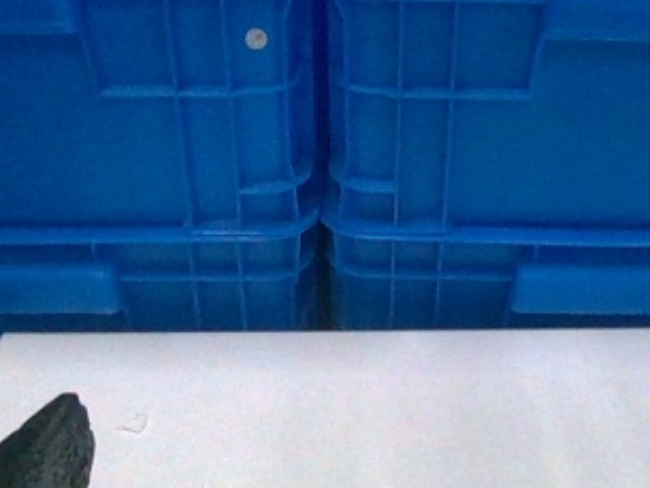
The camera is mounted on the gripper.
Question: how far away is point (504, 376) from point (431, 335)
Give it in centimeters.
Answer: As the crow flies, point (431, 335) to point (504, 376) is 4.9 centimeters.

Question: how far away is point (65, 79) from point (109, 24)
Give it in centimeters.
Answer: As the crow flies, point (109, 24) to point (65, 79) is 3.7 centimeters.

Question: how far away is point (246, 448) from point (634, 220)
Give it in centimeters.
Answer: As the crow flies, point (634, 220) to point (246, 448) is 23.7 centimeters.

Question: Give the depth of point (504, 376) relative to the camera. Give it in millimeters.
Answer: The camera sees point (504, 376) at a depth of 443 millimeters.

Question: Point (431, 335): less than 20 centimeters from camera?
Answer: no

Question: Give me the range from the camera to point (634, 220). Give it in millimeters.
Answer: Along the camera's viewing axis, point (634, 220) is 458 millimeters out.

